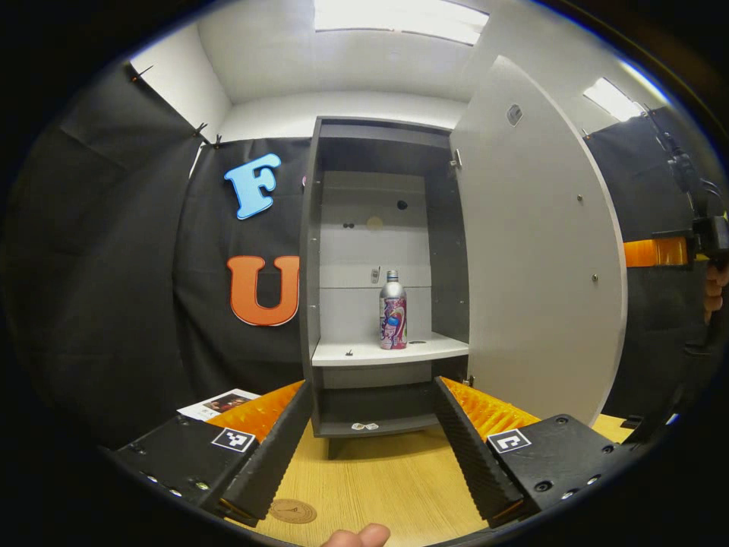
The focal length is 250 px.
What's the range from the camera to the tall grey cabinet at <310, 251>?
The image puts the tall grey cabinet at <310, 251> at a depth of 0.475 metres.
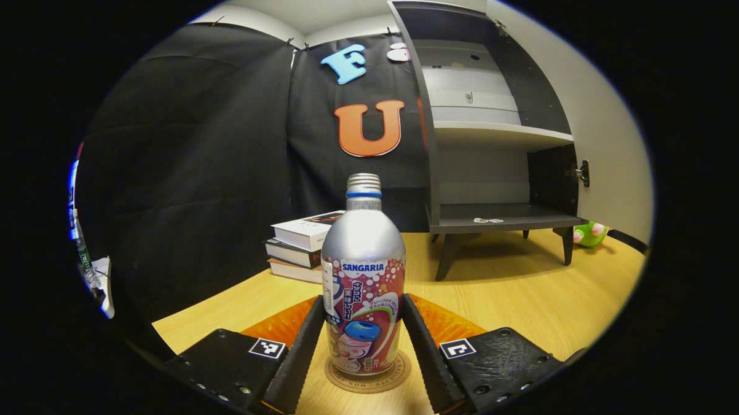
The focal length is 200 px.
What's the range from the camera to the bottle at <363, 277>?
The image puts the bottle at <363, 277> at a depth of 0.106 metres.
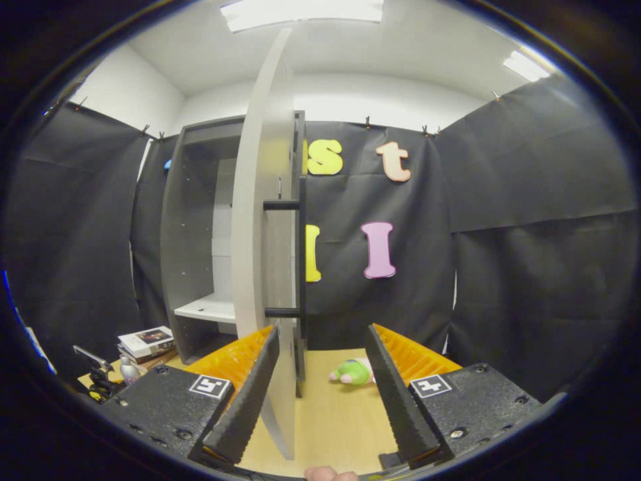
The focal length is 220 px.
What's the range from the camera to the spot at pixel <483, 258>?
The image puts the spot at pixel <483, 258> at a depth of 0.794 metres.
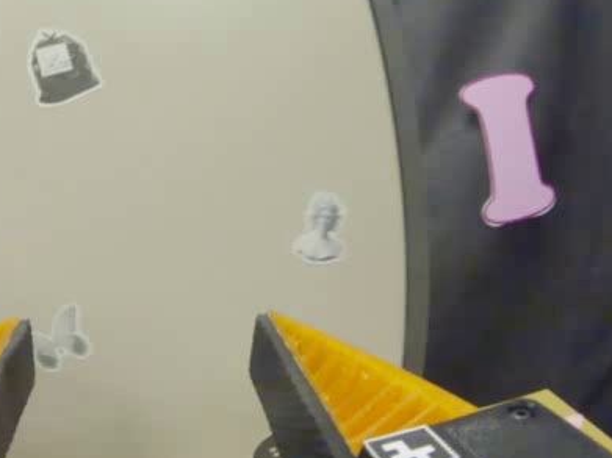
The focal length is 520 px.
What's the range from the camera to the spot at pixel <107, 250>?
The image puts the spot at pixel <107, 250> at a depth of 0.280 metres.
